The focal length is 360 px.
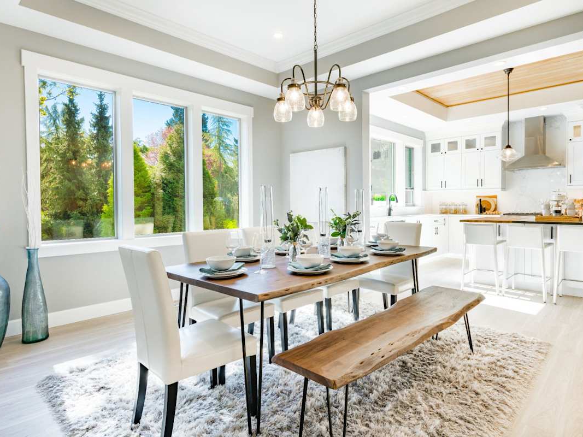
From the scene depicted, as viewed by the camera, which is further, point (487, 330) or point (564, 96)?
point (564, 96)

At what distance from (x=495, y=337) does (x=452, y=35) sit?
104 inches

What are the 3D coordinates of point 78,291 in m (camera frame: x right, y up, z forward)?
(-1.99, -0.69, 3.53)

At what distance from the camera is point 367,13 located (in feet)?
11.0

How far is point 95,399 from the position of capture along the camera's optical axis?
2.10m

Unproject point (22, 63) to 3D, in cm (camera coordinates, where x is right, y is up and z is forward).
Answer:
(-225, 130, 318)

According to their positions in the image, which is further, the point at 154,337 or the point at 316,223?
the point at 316,223

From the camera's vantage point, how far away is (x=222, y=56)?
408 cm

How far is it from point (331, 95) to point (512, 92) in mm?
4687

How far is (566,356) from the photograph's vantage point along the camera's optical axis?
2461mm

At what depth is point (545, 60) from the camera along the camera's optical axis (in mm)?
4315

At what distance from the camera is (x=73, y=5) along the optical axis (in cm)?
304

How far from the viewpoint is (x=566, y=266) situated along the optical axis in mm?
4038

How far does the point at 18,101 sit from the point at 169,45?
139cm

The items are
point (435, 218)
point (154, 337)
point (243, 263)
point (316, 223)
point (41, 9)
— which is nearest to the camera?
point (154, 337)

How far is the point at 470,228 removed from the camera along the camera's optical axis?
14.3 ft

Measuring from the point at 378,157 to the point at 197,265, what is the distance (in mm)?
4888

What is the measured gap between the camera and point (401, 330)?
192 centimetres

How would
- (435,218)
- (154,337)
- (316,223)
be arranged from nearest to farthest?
(154,337), (316,223), (435,218)

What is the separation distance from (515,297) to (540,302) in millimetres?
263

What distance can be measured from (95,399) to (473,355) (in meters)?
2.40

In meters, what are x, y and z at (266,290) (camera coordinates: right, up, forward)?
(-0.11, -0.33, 1.69)

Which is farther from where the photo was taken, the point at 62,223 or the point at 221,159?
the point at 221,159
